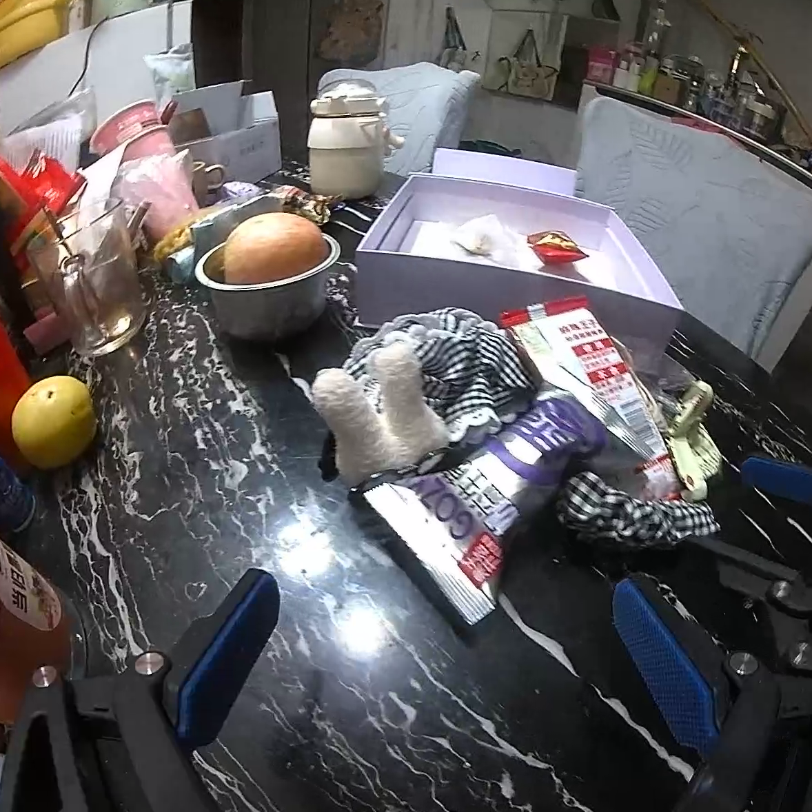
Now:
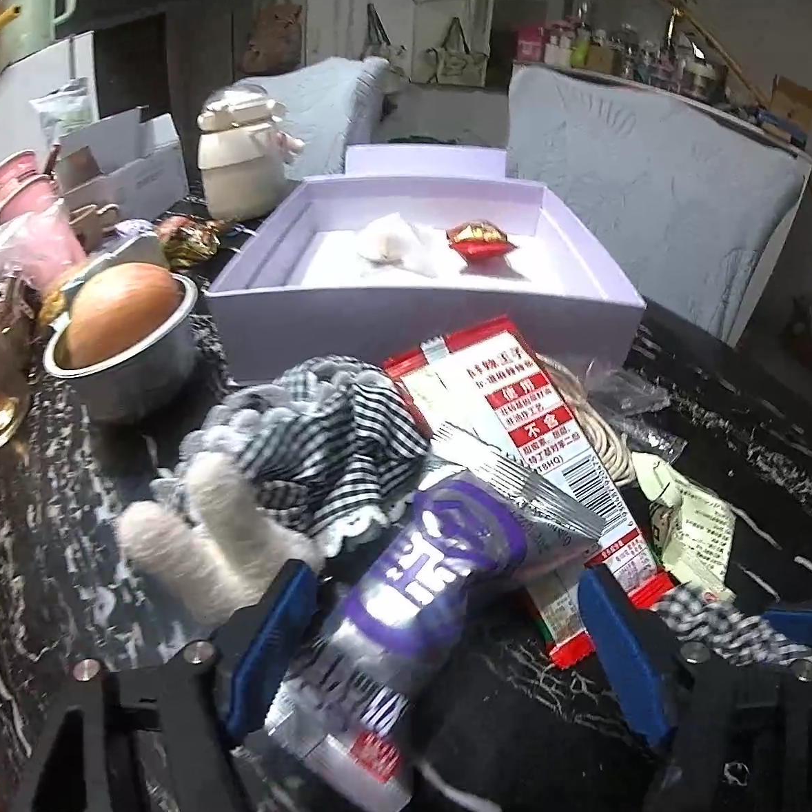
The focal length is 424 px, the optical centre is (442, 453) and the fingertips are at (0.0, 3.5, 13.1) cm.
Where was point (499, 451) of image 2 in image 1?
[580, 383]
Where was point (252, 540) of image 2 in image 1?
[417, 407]
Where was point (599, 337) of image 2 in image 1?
[646, 327]
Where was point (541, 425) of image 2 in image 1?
[608, 372]
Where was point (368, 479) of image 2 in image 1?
[487, 391]
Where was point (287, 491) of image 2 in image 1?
[436, 385]
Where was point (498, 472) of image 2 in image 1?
[581, 394]
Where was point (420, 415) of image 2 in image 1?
[525, 354]
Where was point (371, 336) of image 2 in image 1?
[481, 301]
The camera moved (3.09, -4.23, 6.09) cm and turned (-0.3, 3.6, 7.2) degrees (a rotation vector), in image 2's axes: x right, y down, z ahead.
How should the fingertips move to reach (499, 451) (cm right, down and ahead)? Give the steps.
Match in image 1: (580, 383)
Lens distortion: small
Without the rotation = (580, 383) rotated by (0.3, -3.6, -7.2) degrees = (542, 367)
Disparity in y = 367 − 451 = -84 px
Pixels from centre = 367 − 453 = -86 px
Depth = (focal length × move down − pixels from centre × move ahead) ÷ disparity = (424 × (-4.23) − (-86) × 6.09) ÷ (-84) = (-1793.52 − (-523.74)) ÷ (-84) = -1269.78 ÷ (-84) = 15.1 cm
Right of the camera = (x − centre x) × depth ÷ focal length = (499 − 442) × 15.1 ÷ 424 = 2.0 cm
Down from the camera = (y − centre y) × depth ÷ focal length = (451 − 453) × 15.1 ÷ 424 = -0.1 cm
From the fingertips = (right, down, depth) − fingertips = (2.0, -0.1, 15.1) − (0.0, 3.5, 13.1) = (2.0, -3.6, 2.0) cm
If I closed now, would that point be between the fingertips? no
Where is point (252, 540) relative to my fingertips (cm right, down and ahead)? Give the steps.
Match in image 1: (417, 407)
Lens distortion: too large to triangulate
Depth by eye ≈ 11.3 cm
Right of the camera ≈ -5.5 cm
Down from the camera ≈ 2.6 cm
From the fingertips = (right, down, depth) − fingertips = (-5.5, 2.6, 11.3) − (0.0, 3.5, 13.1) = (-5.5, -0.9, -1.8) cm
If I closed now, would that point be between the fingertips? no
